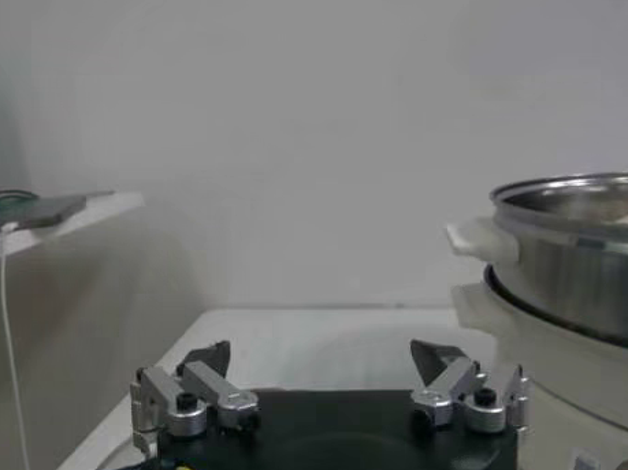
* **distance from camera to the spot at (4,148):** 0.75 m
* **steamer pixel:** (623,268)
